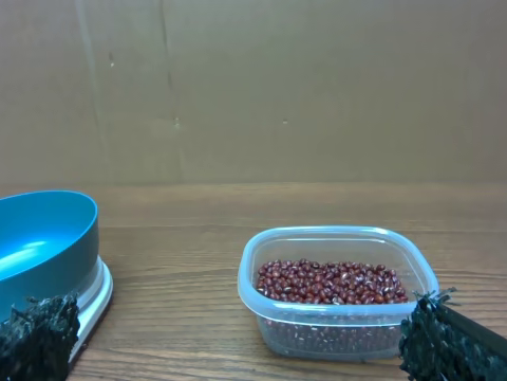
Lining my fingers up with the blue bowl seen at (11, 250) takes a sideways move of 0.262 metres left.
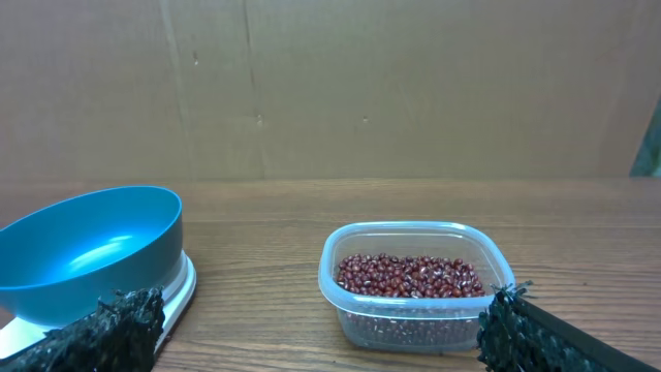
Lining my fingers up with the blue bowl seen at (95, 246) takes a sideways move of 0.262 metres left.
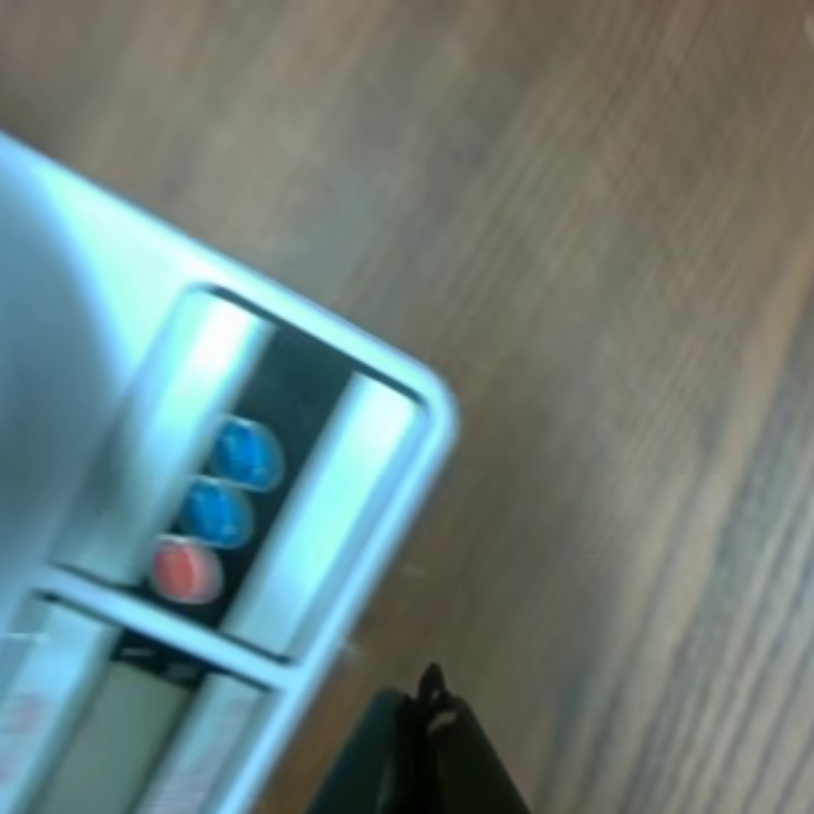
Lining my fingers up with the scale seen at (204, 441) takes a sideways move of 0.047 metres left.
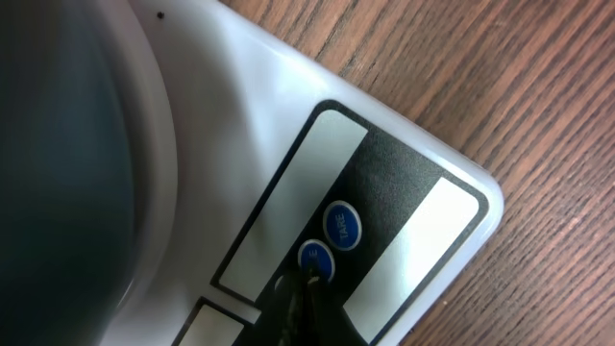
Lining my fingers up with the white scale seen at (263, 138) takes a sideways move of 0.011 metres left.
